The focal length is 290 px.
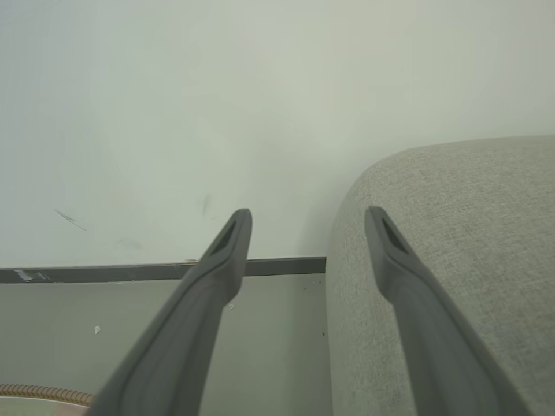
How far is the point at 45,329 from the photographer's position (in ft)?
1.77

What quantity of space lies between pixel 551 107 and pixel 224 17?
0.41 m

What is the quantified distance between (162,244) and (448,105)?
507mm

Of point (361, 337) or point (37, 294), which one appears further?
point (37, 294)

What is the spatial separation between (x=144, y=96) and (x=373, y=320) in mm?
361

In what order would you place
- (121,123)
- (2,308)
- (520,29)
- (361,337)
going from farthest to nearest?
1. (2,308)
2. (121,123)
3. (520,29)
4. (361,337)

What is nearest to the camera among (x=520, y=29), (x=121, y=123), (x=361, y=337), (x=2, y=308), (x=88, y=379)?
(x=361, y=337)

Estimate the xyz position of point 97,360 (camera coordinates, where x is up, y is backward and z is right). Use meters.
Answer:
(-0.256, -0.483, -0.301)

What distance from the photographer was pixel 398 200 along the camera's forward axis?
0.21 metres

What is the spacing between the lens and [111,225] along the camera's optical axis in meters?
0.52

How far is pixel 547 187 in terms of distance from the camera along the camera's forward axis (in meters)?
0.17

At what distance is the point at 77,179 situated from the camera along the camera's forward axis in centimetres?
45.6

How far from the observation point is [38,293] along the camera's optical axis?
608 mm

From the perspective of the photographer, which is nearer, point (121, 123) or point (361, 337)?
point (361, 337)

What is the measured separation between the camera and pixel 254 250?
0.54 meters

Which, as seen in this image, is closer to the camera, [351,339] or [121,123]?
[351,339]

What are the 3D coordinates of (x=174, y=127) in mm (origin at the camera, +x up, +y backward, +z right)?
(107, -389, -138)

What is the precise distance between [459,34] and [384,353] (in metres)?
0.33

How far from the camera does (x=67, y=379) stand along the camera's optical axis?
46.4 cm

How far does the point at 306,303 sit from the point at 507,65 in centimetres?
45.1

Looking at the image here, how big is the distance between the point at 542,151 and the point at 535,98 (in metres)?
0.18

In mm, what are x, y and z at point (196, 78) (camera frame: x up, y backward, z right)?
(155, -345, -97)

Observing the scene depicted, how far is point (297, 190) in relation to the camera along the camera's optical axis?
0.44 m
